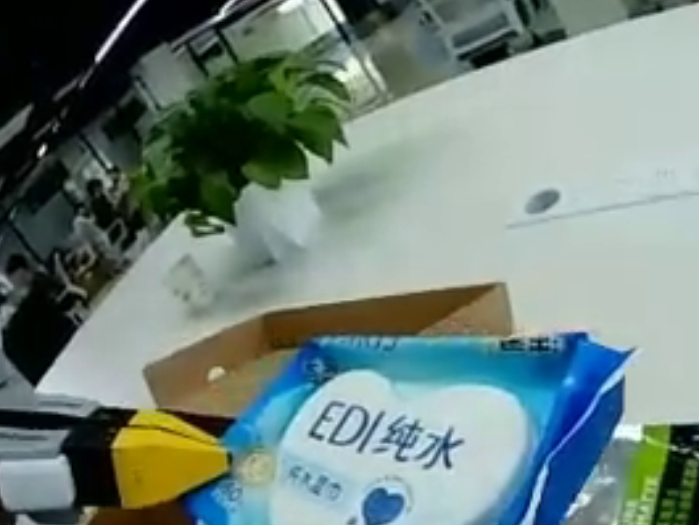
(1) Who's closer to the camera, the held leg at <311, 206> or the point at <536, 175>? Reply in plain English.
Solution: The camera can't see the held leg from here.
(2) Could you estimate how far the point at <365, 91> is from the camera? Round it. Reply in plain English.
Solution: Somewhere near 536 cm.
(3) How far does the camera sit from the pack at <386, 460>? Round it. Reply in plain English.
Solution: It's about 17 cm away.
